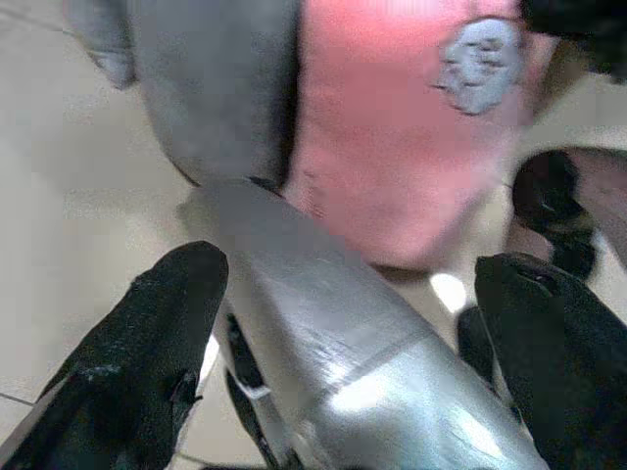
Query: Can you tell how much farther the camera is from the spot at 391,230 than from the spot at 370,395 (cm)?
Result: 36.9cm.
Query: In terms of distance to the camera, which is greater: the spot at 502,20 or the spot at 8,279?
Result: The spot at 8,279.
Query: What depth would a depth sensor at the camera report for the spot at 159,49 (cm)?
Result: 42.7cm.
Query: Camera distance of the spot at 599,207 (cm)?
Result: 36.4cm.
